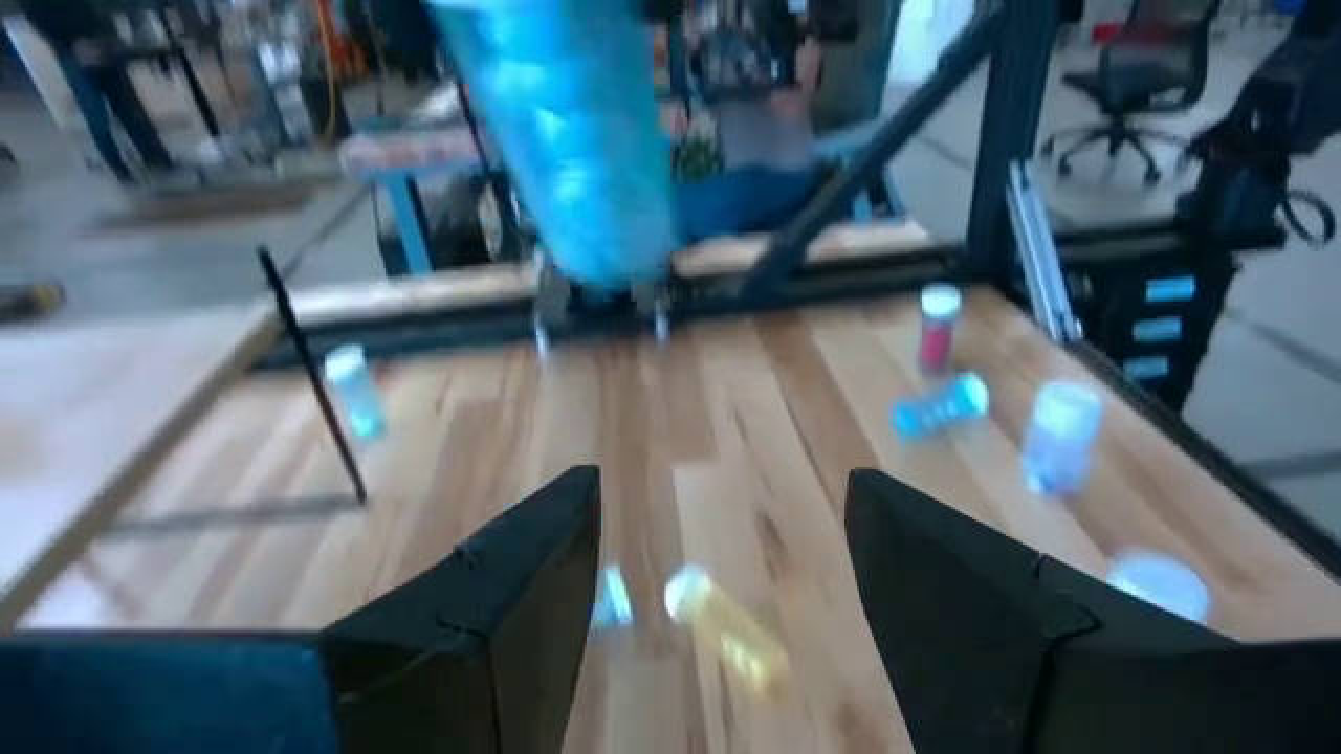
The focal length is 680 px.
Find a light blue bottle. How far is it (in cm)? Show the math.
Location: (956, 405)
Edge pixels: (893, 424), (987, 389)
Apparent span = sqrt((987 - 893)^2 + (424 - 389)^2) = 100 px
True span: about 6.9 cm
Depth = focal length * true span / apparent span = 680 * 6.9 / 100 = 46.9 cm
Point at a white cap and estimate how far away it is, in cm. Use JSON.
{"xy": [943, 300], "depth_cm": 48.6}
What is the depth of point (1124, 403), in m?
0.463
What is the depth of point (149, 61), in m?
4.633
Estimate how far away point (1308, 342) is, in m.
2.025
